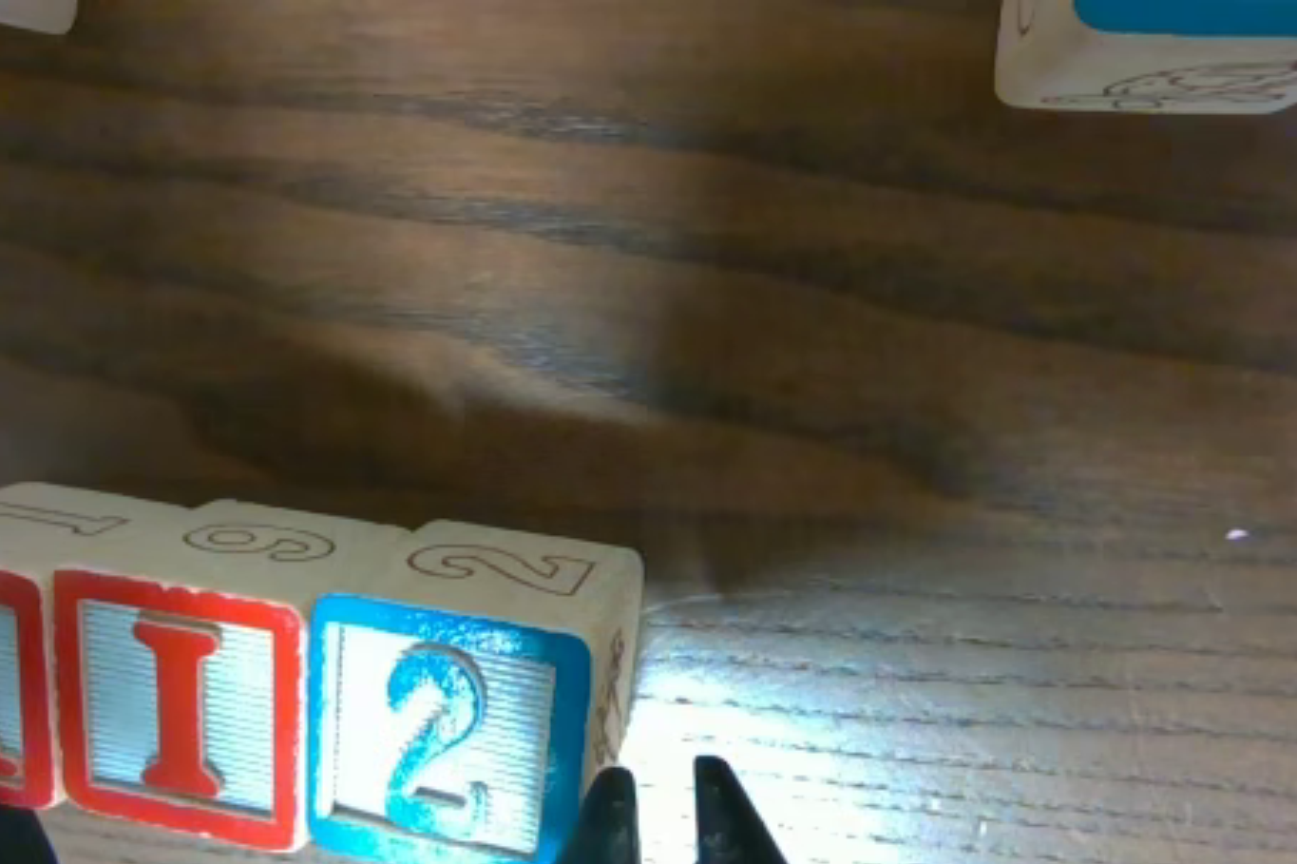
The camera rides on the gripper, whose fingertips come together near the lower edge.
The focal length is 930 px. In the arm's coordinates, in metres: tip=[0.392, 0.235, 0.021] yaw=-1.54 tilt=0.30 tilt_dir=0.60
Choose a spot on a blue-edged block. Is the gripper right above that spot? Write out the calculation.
Blue-edged block: at (357, 836)
Spot straight below the gripper: (673, 737)
Gap right in the image: about -0.029 m
Gap up in the image: about -0.001 m
Image right, in the arm's axes = (cos(yaw), sin(yaw)) = (cos(-1.54), sin(-1.54)) = (0.031, -1.000)
Image up, in the arm's axes = (-sin(yaw), cos(yaw)) = (1.000, 0.031)
Move = gap right * image right + gap up * image up = -0.029 * (0.031, -1.000) + (-0.001) * (1.000, 0.031) = (-0.002, 0.029) m
Target = tip + move = (0.392, 0.235) + (-0.002, 0.029) = (0.390, 0.264) m
Length of the move = sqrt((-0.002)^2 + 0.029^2) = 0.029 m
Lined up (within 0.02 m)? 0.029 >= 0.02, so no
